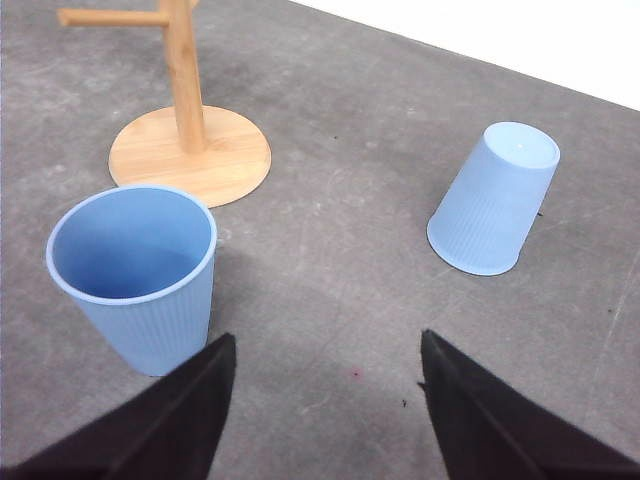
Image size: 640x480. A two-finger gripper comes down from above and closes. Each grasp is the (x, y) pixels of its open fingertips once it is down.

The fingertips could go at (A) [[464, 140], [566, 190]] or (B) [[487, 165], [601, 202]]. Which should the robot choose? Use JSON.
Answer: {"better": "A", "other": "finger_hits_object"}

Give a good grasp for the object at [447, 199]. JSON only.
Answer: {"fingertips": [[451, 158], [557, 203]]}

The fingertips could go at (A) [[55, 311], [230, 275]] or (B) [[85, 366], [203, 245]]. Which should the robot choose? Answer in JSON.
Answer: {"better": "A", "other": "finger_hits_object"}

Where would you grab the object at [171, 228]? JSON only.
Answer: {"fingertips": [[56, 292], [227, 266]]}

